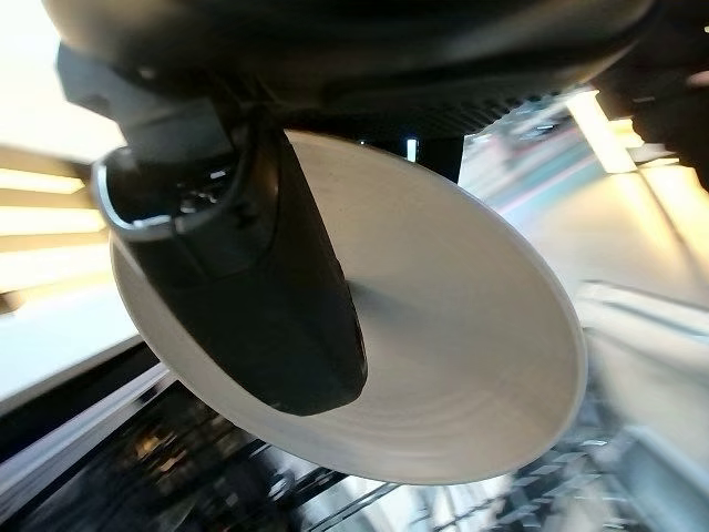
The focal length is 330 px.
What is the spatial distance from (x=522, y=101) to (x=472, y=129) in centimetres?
1.7

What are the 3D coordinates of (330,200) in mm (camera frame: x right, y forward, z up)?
(-7, 102, 23)

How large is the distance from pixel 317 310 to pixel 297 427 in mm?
144

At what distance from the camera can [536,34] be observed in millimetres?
45

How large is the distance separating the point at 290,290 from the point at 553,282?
7.8 cm

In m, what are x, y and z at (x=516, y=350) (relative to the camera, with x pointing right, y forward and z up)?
(0.062, 0.128, -0.028)

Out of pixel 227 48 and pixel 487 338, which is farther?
pixel 487 338

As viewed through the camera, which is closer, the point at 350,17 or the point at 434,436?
the point at 350,17

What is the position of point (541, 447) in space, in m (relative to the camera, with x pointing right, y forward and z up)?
(0.075, 0.134, -0.068)

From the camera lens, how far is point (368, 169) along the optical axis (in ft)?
0.28

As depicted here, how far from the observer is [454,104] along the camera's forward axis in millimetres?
60

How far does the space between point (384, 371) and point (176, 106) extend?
14.4 centimetres

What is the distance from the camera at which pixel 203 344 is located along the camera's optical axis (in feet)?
0.23

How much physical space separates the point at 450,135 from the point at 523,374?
98 mm

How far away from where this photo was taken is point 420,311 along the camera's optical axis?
5.28 inches

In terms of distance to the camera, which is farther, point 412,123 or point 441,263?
point 441,263

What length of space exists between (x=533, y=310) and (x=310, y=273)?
0.08 meters

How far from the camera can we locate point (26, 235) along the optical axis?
449 millimetres

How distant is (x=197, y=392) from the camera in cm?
18.5

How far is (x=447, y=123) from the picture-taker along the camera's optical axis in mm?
71

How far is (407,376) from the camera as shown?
0.532ft

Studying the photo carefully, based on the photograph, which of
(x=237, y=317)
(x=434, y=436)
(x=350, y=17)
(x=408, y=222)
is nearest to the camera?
(x=350, y=17)

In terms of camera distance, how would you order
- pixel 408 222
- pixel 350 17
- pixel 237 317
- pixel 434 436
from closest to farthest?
pixel 350 17
pixel 237 317
pixel 408 222
pixel 434 436
